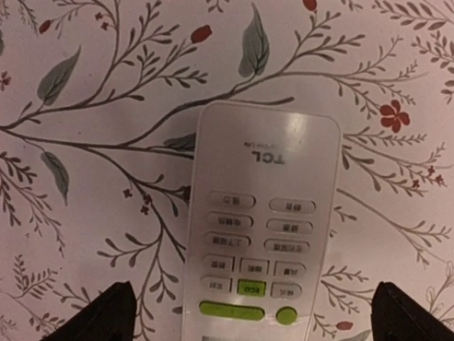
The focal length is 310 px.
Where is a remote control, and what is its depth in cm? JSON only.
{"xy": [260, 230], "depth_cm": 11.6}
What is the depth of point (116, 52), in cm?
13.1
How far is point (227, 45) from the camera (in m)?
0.130
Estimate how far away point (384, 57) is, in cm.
13.0
